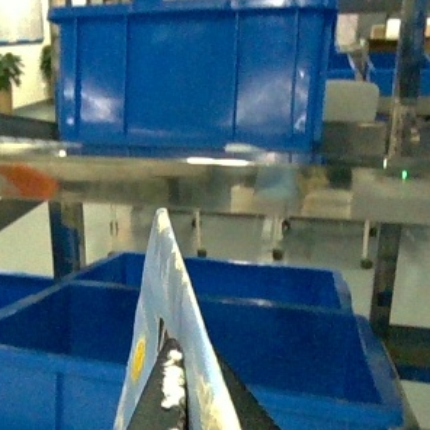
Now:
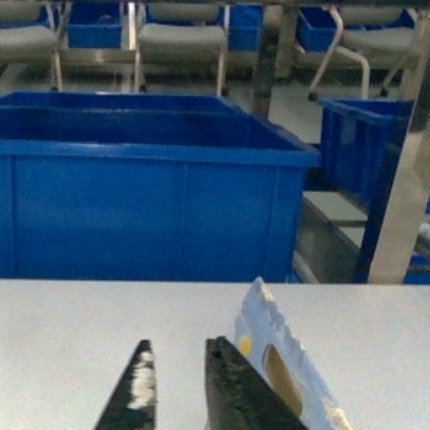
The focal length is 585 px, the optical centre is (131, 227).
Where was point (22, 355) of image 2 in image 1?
out of view
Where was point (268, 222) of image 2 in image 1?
out of view
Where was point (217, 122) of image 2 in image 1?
[315, 320]
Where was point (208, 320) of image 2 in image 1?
out of view
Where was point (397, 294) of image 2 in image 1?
out of view
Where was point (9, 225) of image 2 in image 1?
out of view
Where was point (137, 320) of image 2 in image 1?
out of view
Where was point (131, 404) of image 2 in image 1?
on the gripper
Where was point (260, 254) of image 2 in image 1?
out of view
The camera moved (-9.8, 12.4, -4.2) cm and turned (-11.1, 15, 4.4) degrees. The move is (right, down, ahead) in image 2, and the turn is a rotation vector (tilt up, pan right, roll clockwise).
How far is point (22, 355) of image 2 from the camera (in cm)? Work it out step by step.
Match in image 1: out of view, so can't triangulate
Depth ≈ 51.2 cm
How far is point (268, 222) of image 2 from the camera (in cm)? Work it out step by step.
Match in image 1: out of view, so can't triangulate
Depth ≈ 65.6 cm
